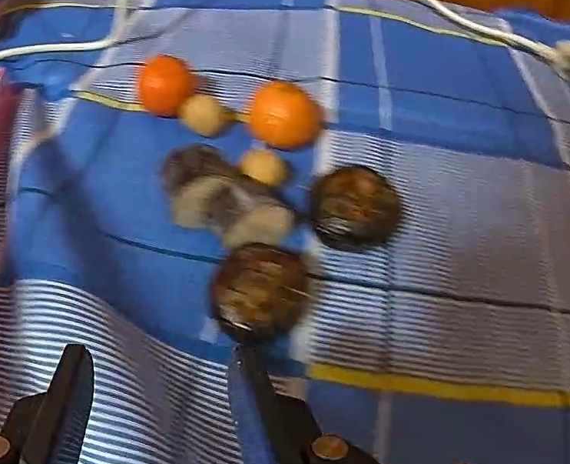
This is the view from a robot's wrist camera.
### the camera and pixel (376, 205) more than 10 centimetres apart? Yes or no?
Yes

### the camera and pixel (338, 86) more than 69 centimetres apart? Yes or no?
No

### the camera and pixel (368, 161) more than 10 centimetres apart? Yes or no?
Yes

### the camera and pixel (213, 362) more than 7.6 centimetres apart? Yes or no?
Yes

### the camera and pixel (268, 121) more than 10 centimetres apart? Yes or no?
Yes

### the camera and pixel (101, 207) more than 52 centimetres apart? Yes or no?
No

